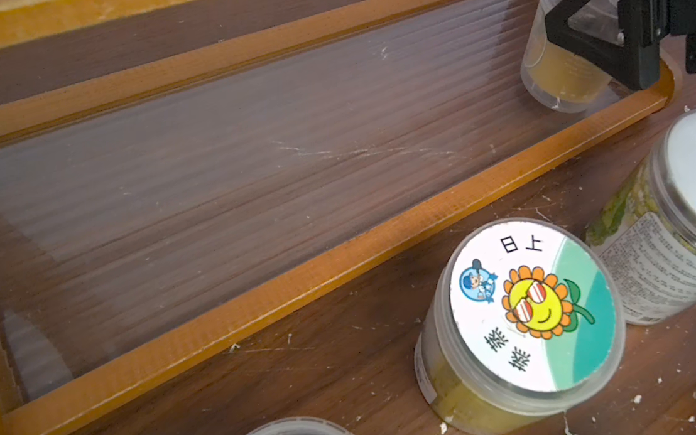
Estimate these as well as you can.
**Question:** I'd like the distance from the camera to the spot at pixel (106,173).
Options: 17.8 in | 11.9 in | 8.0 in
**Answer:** 11.9 in

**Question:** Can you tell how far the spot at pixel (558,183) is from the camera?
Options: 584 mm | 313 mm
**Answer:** 313 mm

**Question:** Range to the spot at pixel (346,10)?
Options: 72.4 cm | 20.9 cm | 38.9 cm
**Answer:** 38.9 cm

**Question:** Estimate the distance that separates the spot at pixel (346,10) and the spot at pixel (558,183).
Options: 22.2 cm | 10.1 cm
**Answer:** 22.2 cm

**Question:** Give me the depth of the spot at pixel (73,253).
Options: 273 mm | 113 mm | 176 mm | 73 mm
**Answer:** 273 mm

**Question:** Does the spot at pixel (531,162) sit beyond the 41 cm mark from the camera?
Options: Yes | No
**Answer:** No

